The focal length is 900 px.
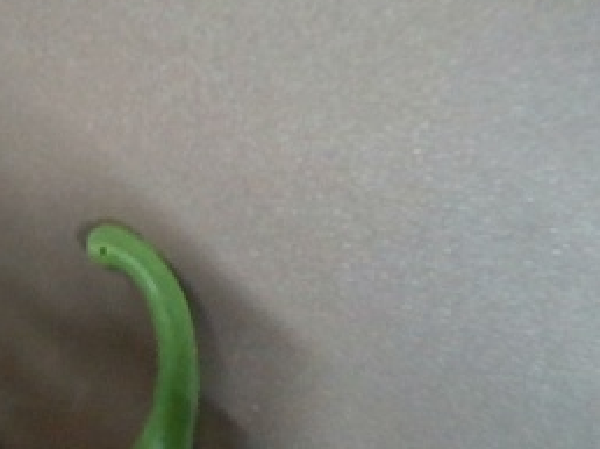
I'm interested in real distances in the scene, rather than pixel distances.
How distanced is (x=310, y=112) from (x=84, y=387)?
0.058 metres

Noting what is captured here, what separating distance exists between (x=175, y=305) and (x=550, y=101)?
0.066 metres

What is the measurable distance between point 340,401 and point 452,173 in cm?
4.2

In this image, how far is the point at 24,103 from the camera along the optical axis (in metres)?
0.132

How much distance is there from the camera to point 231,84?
0.454ft

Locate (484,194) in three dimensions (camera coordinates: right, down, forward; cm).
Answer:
(2.9, -0.5, 15.2)

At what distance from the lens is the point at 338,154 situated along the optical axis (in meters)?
0.145

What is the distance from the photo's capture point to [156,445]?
14.2 cm

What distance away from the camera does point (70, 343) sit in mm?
143

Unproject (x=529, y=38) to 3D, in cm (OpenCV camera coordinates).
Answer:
(3.4, -2.8, 14.7)

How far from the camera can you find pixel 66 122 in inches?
5.28

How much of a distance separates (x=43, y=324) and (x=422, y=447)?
0.228 feet

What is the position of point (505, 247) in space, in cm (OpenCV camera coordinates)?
(3.3, 0.4, 15.5)

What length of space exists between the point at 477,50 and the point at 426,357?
51 millimetres

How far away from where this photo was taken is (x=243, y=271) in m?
0.147

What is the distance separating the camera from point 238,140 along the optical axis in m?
0.141

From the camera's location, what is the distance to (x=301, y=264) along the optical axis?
0.489 ft

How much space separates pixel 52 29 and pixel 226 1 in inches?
1.02
